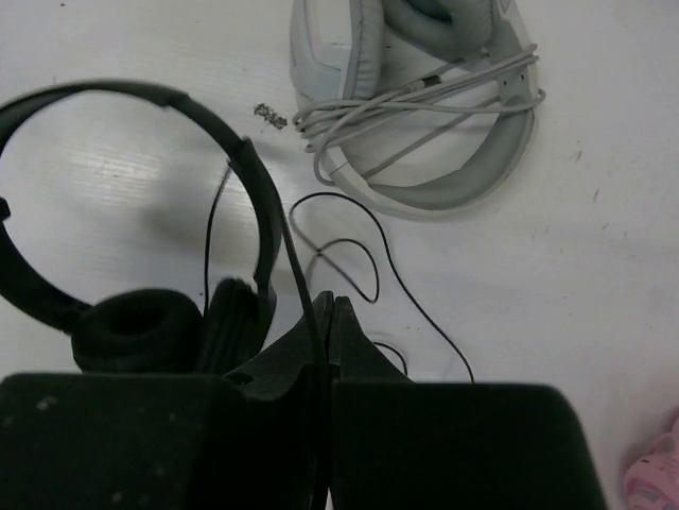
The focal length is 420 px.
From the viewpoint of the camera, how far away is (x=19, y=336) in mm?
345

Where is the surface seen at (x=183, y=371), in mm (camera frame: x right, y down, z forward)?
(-90, 64, 224)

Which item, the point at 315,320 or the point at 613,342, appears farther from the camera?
the point at 613,342

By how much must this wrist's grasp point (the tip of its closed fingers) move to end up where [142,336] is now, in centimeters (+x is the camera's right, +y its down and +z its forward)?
(-10.6, 2.6, 7.4)

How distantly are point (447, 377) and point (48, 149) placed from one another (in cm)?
38.4

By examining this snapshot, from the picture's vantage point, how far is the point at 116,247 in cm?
34.3

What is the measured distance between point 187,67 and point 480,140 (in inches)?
9.74

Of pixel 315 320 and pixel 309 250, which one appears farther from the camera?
pixel 309 250

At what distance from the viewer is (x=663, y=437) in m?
0.367

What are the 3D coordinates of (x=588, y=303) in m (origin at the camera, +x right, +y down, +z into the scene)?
(0.211, 0.045, 0.364)

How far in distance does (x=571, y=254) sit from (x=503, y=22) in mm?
197

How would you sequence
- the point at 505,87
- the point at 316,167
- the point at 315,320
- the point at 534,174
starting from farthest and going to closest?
the point at 534,174
the point at 505,87
the point at 316,167
the point at 315,320

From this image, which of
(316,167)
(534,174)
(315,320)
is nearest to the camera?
(315,320)

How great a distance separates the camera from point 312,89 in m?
0.271

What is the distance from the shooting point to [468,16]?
0.869 feet

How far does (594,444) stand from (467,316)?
17.2cm

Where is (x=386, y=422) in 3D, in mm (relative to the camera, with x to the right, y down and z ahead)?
(3, 13, 31)

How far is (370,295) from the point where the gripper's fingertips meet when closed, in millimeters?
209

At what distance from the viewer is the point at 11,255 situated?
0.245 m

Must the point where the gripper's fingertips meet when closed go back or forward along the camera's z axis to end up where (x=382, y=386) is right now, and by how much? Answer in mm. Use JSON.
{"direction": "back", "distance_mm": 116}

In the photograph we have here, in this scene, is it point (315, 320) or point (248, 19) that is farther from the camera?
point (248, 19)

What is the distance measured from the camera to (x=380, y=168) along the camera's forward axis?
0.345 meters

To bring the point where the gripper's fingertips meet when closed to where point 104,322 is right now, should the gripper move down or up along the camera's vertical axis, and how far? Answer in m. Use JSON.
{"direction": "down", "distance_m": 0.020}

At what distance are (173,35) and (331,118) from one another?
0.538ft

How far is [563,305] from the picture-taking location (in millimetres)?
363

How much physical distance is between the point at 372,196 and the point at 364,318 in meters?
0.115

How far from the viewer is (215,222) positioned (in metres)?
0.345
